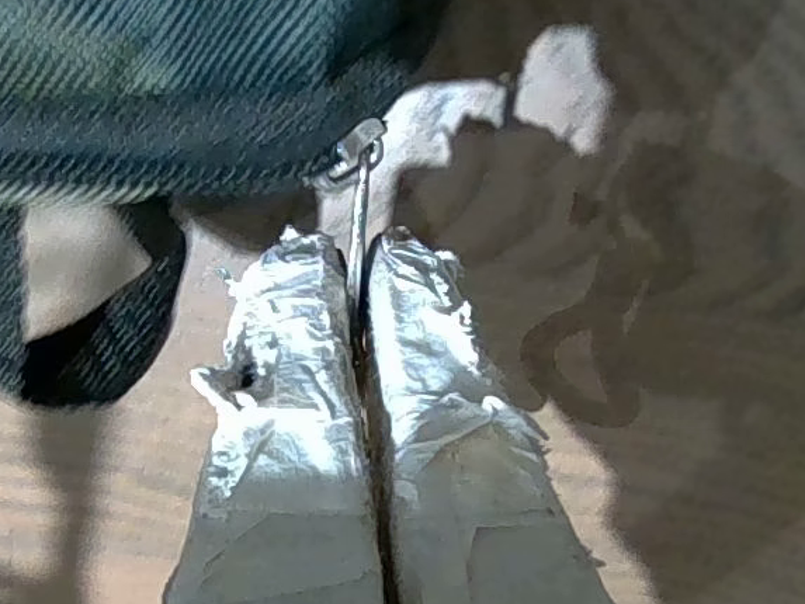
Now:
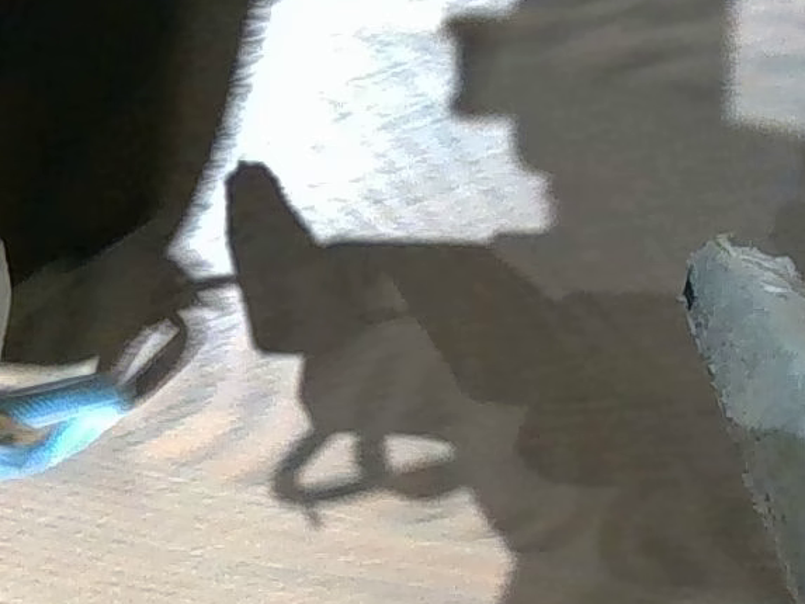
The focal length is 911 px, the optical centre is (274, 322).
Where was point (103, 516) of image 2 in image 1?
hidden
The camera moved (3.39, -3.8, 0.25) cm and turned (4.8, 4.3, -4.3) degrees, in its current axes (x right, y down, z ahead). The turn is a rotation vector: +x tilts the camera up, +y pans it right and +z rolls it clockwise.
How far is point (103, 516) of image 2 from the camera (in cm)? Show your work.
Match in image 1: hidden, so can't triangulate
Depth ~ 30.1 cm
